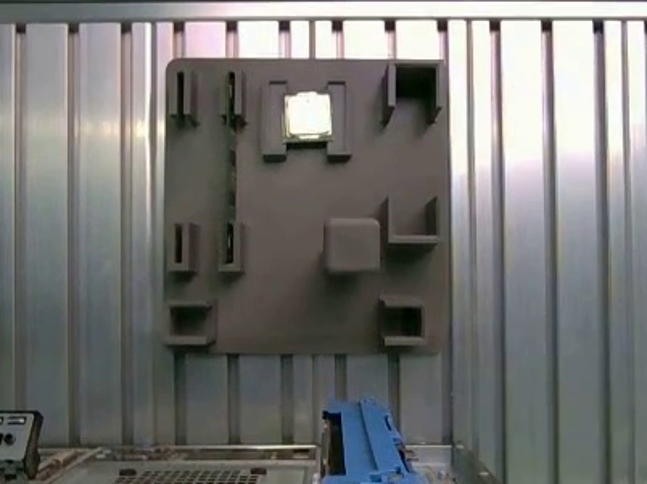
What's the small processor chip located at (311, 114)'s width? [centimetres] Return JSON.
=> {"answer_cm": 3.2}
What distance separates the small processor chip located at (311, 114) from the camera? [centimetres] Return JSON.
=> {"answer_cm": 45.5}
